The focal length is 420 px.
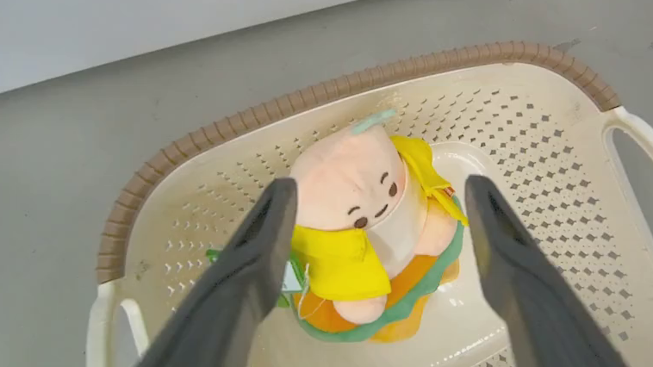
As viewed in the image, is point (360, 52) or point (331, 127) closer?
point (331, 127)

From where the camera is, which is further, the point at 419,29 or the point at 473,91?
the point at 419,29

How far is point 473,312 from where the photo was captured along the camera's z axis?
0.315 metres

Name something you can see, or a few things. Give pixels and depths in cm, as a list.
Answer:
- basket (559, 151): 27.1 cm
- plush laundry (360, 227): 22.6 cm

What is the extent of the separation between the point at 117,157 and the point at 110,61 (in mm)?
83

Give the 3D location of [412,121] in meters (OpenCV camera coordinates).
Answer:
(0.061, -0.045, 0.298)

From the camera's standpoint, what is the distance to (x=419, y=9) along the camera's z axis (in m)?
0.404

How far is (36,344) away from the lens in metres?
0.362

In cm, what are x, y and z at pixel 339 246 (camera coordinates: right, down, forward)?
(0.7, 3.3, 21.9)

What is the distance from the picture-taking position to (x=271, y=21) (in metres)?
0.406

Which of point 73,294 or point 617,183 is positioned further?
point 73,294

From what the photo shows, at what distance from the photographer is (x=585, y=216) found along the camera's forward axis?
0.262m

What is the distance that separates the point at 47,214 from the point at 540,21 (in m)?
0.482

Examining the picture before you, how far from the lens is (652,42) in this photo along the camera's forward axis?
0.390 m

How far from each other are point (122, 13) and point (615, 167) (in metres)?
0.360

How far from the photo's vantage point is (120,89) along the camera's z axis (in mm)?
401

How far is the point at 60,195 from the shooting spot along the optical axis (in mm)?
385

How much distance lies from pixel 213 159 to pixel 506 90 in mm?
193
